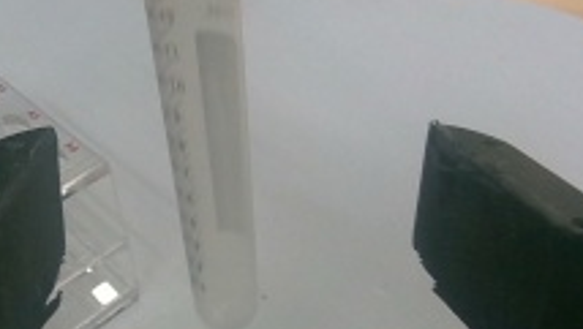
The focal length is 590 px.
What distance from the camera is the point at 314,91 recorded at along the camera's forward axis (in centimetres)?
33.0

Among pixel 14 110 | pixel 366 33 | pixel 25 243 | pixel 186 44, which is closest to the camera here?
pixel 25 243

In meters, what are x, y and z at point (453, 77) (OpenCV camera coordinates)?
(0.087, -0.048, 0.344)

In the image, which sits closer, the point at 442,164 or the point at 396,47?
the point at 442,164

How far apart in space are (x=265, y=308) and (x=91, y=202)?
0.096 meters

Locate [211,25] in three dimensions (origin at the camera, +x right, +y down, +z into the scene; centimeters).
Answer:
(-1.4, -2.3, 9.8)

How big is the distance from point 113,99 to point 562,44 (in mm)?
261

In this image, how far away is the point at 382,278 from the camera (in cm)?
23.9

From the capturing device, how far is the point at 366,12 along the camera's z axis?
0.397 meters

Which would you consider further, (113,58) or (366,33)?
(366,33)

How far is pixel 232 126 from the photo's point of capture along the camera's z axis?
0.363 ft

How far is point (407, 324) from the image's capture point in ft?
0.735

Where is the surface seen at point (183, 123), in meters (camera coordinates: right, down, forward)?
(-0.020, -0.008, 0.109)

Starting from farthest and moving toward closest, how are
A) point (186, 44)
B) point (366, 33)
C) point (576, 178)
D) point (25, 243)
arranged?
point (366, 33) → point (576, 178) → point (186, 44) → point (25, 243)

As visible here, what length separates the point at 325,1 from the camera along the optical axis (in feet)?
1.336

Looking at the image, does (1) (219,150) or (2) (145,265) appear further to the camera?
(2) (145,265)

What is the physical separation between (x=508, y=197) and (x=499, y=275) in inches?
0.43

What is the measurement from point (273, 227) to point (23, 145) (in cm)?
17.4

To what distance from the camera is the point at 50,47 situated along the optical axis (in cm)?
35.5

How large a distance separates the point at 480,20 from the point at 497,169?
326 mm

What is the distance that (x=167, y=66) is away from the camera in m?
0.104

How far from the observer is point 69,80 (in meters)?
0.332

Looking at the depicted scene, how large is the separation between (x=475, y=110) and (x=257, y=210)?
0.434 feet
